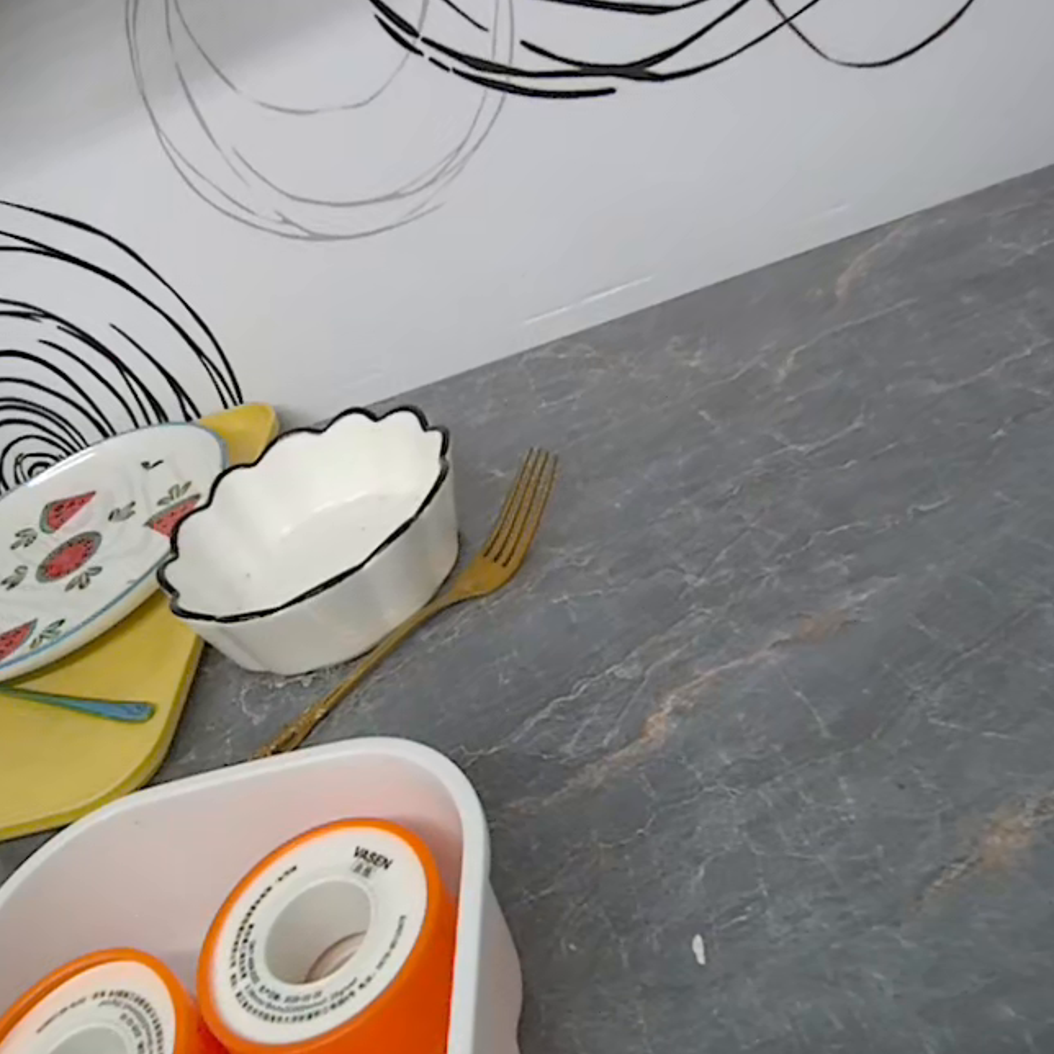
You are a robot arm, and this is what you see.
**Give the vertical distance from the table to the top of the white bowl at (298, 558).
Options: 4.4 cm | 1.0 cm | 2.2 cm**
4.4 cm

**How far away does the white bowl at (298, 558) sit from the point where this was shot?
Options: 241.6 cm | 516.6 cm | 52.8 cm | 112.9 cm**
52.8 cm

